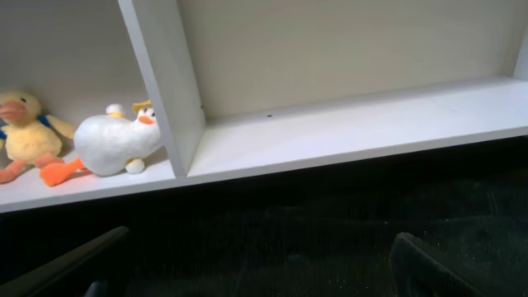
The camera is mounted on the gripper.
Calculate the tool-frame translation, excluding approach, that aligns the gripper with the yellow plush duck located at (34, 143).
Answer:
left by 34.1 centimeters; down by 10.4 centimeters
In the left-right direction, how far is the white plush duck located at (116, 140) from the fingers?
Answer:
left by 18.6 centimeters
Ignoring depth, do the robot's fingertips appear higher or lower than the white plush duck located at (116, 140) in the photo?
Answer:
lower
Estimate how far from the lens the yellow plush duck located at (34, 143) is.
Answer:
approx. 39.4 centimeters
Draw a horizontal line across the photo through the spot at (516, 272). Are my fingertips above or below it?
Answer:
above
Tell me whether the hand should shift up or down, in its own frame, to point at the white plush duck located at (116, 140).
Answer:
down
